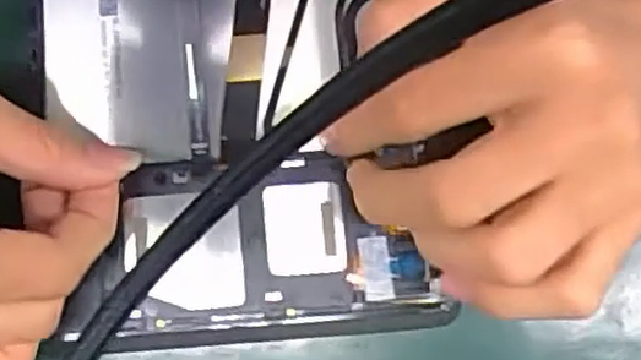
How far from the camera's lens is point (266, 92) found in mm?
305

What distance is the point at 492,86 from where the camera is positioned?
24.4 centimetres

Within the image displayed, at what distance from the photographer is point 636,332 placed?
34.2 centimetres

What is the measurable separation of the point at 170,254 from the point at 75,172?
5.12 inches

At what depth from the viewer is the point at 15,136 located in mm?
244

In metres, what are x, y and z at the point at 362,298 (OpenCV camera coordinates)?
(0.014, 0.042, 0.301)

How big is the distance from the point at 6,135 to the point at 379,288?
0.141 m

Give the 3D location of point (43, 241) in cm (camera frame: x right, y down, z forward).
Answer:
(-8.2, 1.8, 23.4)

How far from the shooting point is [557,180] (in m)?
0.244

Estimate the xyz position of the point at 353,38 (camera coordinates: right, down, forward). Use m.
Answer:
(0.012, -0.055, 0.311)

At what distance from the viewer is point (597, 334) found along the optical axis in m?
0.341

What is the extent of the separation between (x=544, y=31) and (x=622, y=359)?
0.159 meters

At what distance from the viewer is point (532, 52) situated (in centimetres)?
24.1

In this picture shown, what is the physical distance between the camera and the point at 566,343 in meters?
0.345

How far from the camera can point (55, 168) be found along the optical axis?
254 millimetres

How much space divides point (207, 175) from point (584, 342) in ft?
0.536
